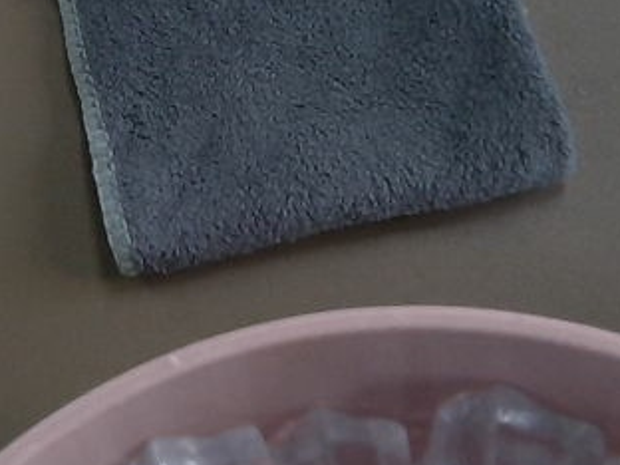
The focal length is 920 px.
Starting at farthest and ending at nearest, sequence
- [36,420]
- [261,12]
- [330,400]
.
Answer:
1. [261,12]
2. [36,420]
3. [330,400]

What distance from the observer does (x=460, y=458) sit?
169 millimetres

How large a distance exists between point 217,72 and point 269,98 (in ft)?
0.05

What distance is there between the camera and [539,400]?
16.2cm

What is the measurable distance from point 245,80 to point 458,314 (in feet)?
0.40

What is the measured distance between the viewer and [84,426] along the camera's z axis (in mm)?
147

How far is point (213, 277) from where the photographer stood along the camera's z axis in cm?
24.4

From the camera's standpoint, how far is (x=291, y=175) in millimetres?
238

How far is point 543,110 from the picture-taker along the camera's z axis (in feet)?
0.78

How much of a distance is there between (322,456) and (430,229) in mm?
92

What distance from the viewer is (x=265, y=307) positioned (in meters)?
0.24

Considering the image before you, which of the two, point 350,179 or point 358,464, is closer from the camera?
point 358,464

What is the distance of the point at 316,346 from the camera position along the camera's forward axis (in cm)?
14.9

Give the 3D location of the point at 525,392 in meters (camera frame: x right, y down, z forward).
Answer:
(0.036, 0.027, 0.162)

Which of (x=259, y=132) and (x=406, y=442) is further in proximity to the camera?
(x=259, y=132)

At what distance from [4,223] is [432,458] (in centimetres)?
14.1

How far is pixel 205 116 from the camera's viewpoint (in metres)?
0.25

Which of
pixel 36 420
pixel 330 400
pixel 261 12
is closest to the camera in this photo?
pixel 330 400

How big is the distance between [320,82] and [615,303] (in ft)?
0.31

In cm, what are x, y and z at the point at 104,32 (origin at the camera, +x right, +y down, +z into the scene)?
(-5.9, -5.7, 25.6)

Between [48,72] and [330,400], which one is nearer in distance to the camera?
[330,400]

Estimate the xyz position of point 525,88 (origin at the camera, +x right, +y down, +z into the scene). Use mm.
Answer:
(55, -37, 240)

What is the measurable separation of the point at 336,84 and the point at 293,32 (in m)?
0.02
